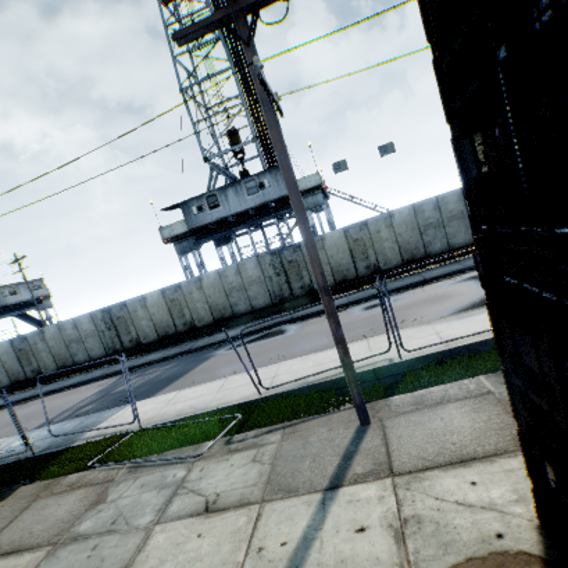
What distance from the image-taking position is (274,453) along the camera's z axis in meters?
8.14

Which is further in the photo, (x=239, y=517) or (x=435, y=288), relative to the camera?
(x=435, y=288)

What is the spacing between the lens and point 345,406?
9732 millimetres

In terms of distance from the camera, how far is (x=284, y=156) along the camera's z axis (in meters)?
7.72

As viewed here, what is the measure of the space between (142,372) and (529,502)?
19.7 metres

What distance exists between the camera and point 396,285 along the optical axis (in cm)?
2186

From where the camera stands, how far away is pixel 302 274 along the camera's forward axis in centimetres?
2476

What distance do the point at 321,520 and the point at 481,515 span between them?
2015mm

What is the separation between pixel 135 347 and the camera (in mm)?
26667

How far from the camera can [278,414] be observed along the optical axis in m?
10.2

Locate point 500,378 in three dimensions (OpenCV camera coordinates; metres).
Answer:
(4.08, 1.83, 8.37)

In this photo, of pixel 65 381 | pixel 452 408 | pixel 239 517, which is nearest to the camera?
pixel 239 517

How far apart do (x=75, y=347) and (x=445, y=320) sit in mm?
22792

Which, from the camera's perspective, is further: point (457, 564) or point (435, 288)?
point (435, 288)

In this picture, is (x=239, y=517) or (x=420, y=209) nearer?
(x=239, y=517)

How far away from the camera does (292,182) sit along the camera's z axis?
7.76 m

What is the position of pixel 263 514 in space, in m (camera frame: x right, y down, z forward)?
(-0.31, 3.46, 6.28)

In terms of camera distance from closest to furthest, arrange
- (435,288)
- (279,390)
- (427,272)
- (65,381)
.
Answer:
(279,390)
(435,288)
(427,272)
(65,381)

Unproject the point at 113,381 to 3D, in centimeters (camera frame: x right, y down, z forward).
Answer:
(-877, 507, 2209)

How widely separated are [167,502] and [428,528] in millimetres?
4681

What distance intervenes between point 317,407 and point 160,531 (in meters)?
4.44

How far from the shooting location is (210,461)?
8641 millimetres

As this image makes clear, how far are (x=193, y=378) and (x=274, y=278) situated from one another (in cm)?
932
